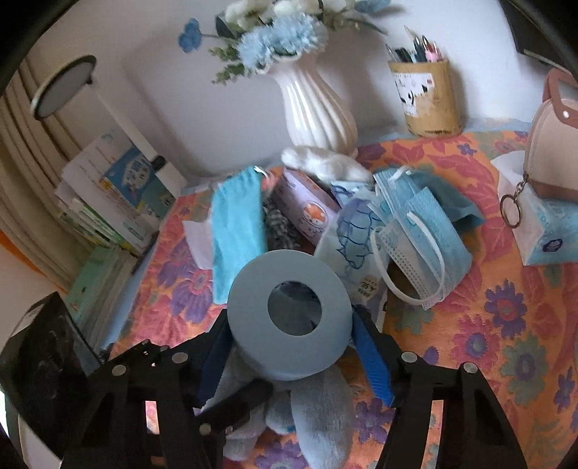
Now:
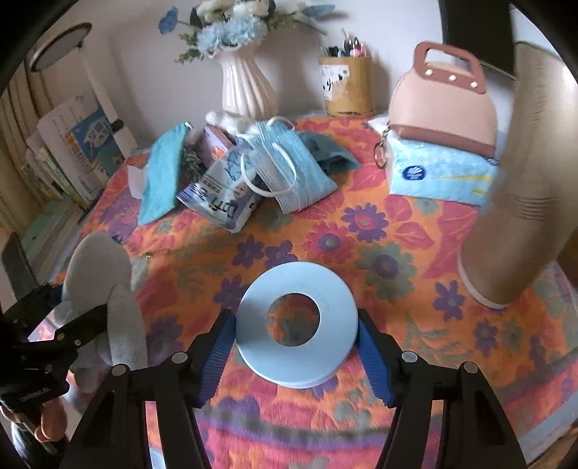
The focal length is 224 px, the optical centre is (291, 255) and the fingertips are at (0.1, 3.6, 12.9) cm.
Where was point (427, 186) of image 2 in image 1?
[558, 254]
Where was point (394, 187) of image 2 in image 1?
[531, 259]
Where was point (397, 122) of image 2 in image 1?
[540, 178]
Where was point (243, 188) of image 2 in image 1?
[373, 285]
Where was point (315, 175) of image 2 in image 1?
[459, 256]
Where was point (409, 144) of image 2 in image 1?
[553, 210]
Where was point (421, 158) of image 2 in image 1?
[565, 230]
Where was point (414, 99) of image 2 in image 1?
[555, 149]
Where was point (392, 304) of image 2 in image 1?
[526, 408]
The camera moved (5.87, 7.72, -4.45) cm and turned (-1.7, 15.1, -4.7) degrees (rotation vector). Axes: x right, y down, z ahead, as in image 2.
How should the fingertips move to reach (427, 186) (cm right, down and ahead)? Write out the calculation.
Match in image 1: (558, 254)
Lens distortion: too large to triangulate
Depth by eye ≈ 17.4 cm
Right of the camera ≈ 12.7 cm
Down from the camera ≈ -6.5 cm
Offset = (right, down, depth) - fingertips = (12.7, -6.5, 17.4) - (0.1, 3.6, 12.9) = (12.6, -10.1, 4.5) cm
Between the fingers? no
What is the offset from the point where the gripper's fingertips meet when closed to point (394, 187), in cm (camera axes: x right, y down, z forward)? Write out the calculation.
Match in image 1: (531, 259)
Lens distortion: too large to triangulate
Depth by eye ≈ 18.8 cm
Right of the camera ≈ 9.6 cm
Down from the camera ≈ -6.4 cm
Offset = (right, down, depth) - fingertips = (9.6, -6.4, 18.8) - (0.1, 3.6, 12.9) = (9.5, -10.0, 5.9) cm
Between the fingers? no
